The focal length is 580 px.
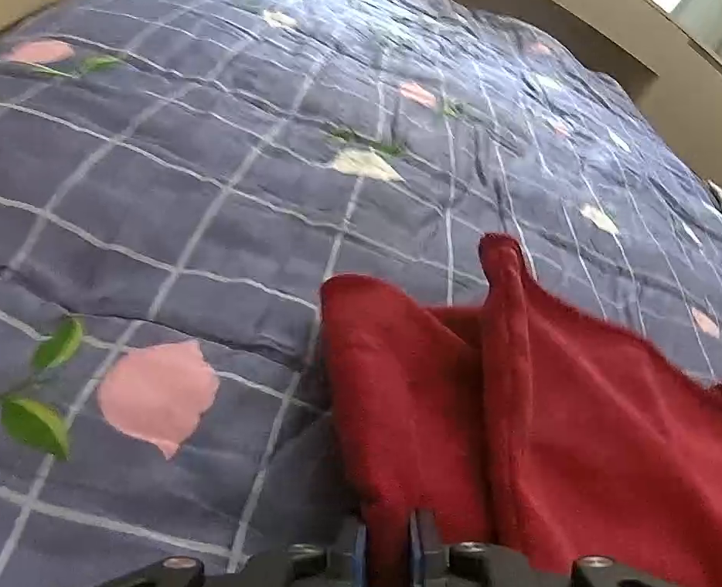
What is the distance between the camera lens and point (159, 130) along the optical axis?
0.311m

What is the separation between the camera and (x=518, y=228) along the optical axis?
0.441m

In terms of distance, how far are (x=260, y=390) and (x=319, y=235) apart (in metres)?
0.118

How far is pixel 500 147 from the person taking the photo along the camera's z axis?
564mm

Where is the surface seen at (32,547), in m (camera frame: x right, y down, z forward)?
(-0.097, 0.069, 0.134)

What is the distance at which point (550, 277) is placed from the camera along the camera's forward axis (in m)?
0.402

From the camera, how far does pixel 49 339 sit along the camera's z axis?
0.189 meters

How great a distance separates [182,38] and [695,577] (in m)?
0.498

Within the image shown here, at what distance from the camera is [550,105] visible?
0.844 metres

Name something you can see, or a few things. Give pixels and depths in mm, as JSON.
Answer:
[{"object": "dark red garment", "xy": [628, 421], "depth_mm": 249}, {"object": "blue checked bedspread", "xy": [148, 212], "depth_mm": 260}]

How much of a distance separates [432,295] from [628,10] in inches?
69.65

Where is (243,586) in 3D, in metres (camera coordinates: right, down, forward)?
(-0.020, 0.046, 0.082)

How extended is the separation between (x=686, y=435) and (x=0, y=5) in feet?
5.724

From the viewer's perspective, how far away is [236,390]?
208 millimetres

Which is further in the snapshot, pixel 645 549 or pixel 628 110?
pixel 628 110

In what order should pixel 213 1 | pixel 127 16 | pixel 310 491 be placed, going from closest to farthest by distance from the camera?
pixel 310 491, pixel 127 16, pixel 213 1

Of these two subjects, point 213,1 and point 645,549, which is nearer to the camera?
point 645,549

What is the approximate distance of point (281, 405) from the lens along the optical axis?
0.697 feet
